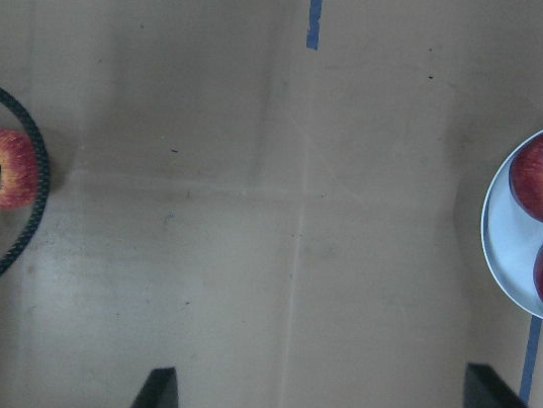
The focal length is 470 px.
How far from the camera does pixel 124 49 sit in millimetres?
420

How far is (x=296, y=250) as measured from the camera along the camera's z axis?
43.2cm

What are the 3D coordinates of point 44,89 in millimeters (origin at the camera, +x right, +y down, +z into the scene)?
(-203, -103, 426)

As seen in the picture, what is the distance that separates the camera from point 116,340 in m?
0.45

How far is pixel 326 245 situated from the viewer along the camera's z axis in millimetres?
430

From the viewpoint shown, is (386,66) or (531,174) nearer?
(531,174)

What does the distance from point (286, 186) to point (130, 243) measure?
0.15 m

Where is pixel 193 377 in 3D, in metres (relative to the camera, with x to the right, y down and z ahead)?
(-0.074, 0.164, 0.447)

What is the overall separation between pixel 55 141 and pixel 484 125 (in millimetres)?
389

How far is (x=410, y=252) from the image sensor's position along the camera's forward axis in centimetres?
42.8

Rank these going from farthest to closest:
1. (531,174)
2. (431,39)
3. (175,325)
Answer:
(175,325) → (431,39) → (531,174)

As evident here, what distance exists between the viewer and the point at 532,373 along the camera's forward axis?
0.43 metres

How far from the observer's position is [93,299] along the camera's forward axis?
443 millimetres

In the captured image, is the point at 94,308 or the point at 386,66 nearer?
the point at 386,66

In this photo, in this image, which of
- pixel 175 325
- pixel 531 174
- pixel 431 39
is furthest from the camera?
pixel 175 325

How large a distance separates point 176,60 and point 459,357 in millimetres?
379

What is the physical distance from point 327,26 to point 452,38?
0.366ft

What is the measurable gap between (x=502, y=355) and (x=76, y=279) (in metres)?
0.41

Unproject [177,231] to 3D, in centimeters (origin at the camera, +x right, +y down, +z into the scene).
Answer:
(-8.6, 2.5, 43.4)

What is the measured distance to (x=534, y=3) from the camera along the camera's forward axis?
0.40 metres

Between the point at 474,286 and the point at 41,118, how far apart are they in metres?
0.42

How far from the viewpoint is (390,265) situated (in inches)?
16.91
